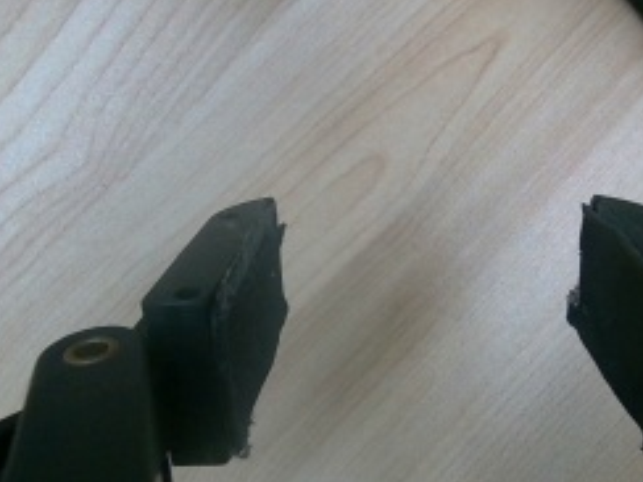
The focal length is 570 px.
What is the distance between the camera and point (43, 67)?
0.168 m.
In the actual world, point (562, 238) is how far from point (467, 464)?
0.072 m.
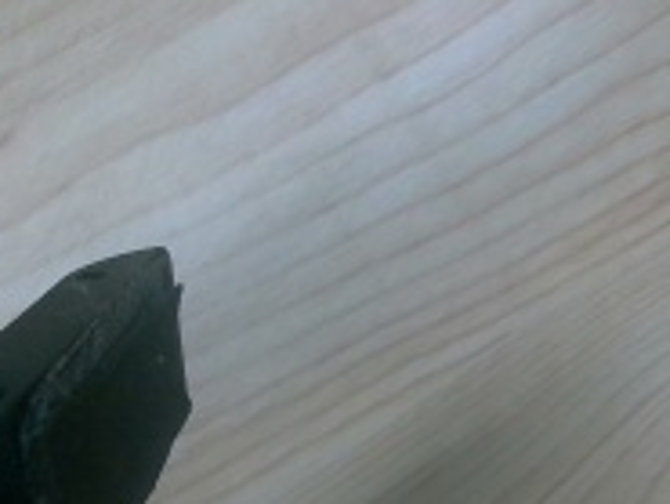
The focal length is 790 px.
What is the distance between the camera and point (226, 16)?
0.166 m.
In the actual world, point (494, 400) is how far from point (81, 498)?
0.079 m.
